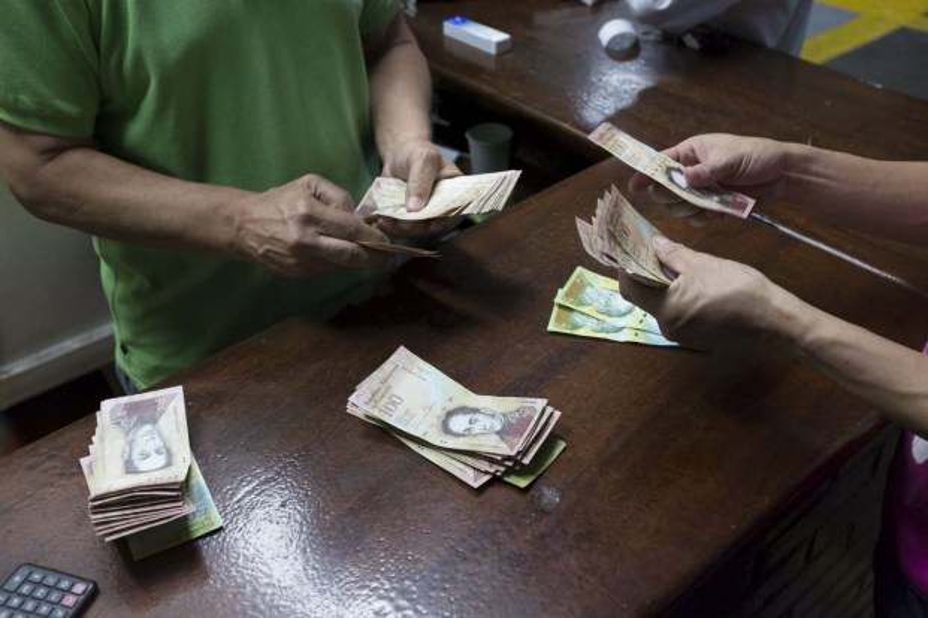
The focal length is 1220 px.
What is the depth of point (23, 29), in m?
0.968
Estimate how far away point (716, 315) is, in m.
0.996
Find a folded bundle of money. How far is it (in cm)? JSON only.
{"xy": [458, 423], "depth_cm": 99.4}
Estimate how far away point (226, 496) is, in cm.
95.4
